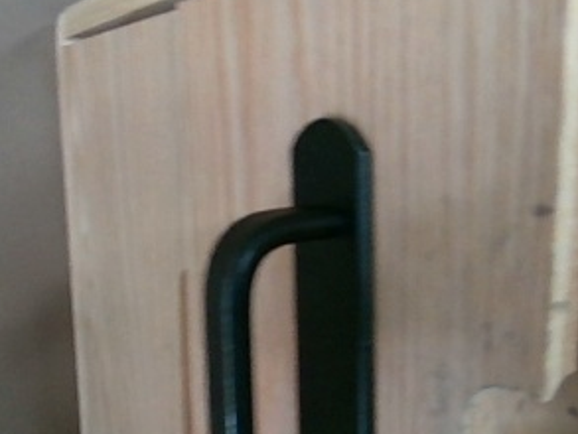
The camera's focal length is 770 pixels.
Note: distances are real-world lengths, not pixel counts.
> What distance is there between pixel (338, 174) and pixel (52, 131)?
around 252 millimetres
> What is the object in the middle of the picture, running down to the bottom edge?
A black handle on a backplate
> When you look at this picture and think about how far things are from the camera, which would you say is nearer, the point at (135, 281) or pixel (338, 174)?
pixel (338, 174)
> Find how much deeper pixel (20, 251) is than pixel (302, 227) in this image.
around 213 millimetres
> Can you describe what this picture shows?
A slightly blurry close-up shows a black pull handle with a round-topped backplate mounted on a pale wooden surface, with a plain greyish background at the left.
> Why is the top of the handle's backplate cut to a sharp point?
It isn't; its top is rounded.
